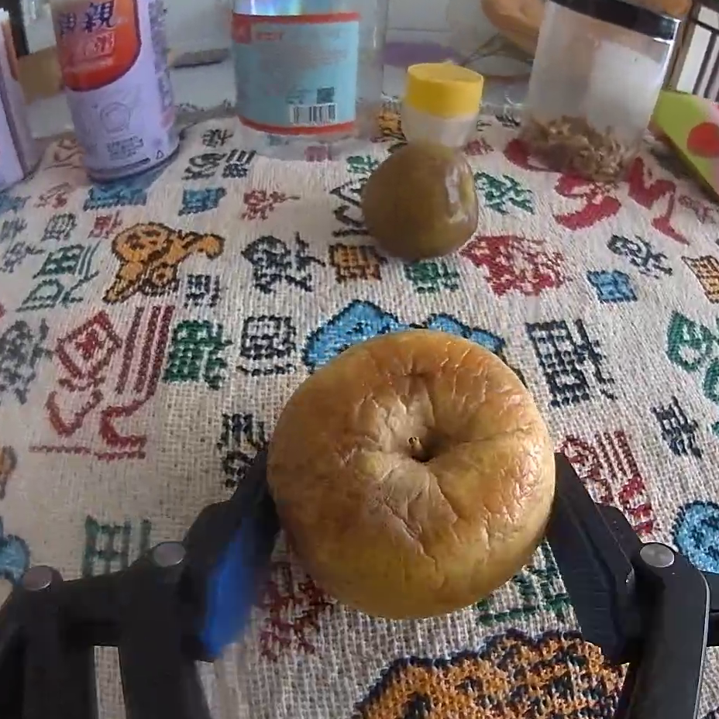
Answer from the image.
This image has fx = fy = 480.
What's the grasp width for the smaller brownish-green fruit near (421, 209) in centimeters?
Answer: 4.6
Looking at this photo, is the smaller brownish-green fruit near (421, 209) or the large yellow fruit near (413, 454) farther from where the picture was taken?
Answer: smaller brownish-green fruit
